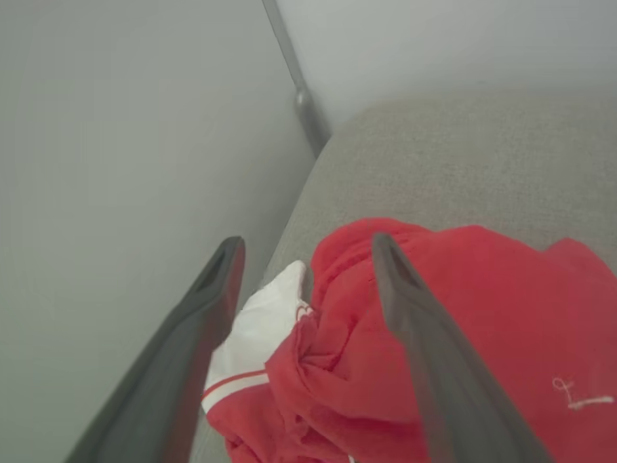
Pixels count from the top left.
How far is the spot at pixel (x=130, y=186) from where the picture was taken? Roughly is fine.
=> 34 cm
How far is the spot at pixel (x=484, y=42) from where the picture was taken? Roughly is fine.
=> 40 cm
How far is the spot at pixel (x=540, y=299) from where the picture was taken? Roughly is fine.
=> 17 cm
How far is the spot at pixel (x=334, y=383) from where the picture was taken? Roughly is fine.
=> 15 cm
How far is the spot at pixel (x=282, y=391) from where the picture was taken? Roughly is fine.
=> 16 cm
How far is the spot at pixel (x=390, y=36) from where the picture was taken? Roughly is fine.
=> 44 cm
